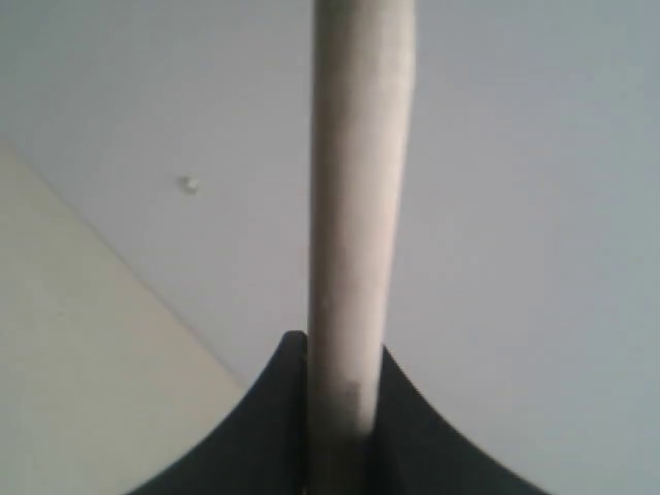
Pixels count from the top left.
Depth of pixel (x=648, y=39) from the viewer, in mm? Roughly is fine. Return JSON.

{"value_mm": 379}

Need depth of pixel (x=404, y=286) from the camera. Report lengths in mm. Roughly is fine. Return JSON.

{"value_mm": 468}

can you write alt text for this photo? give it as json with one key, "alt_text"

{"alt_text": "blurry close-up of a long pale stick-like object in front of dark gripper fingers, with a plain grey and beige background"}

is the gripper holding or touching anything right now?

it looks like it's holding a long pale rod-shaped object between its dark fingers.

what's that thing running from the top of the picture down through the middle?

it's a long, pale, blurry stick-like object, but i can't tell exactly what it is.

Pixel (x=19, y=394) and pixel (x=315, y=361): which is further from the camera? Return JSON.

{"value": "pixel (x=19, y=394)"}

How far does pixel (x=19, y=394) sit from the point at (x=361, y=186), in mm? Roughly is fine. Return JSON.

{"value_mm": 391}

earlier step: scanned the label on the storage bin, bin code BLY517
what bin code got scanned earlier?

it was BLY517

